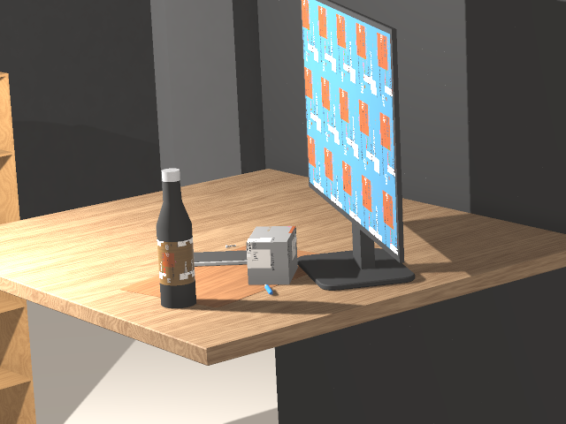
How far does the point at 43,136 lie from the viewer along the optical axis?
6.35 m

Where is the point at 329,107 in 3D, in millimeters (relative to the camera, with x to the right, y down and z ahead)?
(83, -188, 3484)

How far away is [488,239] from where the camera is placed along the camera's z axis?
11.863 feet

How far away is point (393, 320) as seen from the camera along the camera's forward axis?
4.08 m

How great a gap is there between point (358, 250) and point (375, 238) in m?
0.16

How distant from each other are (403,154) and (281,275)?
26.61 inches

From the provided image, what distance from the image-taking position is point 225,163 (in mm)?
5459

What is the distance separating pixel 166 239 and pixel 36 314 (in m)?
2.61

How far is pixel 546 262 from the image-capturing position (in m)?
3.48

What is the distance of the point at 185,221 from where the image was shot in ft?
10.62

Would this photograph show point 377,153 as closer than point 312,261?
Yes

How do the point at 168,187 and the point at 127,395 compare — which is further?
the point at 127,395

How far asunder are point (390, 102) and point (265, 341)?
430 millimetres

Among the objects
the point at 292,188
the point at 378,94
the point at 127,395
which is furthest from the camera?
the point at 127,395

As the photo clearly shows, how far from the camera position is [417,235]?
3674 millimetres

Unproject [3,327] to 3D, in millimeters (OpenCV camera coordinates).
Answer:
(-664, 274, 4614)

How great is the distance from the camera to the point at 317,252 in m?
3.59

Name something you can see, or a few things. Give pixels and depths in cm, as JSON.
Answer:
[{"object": "bottle", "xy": [175, 246], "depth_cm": 323.5}]
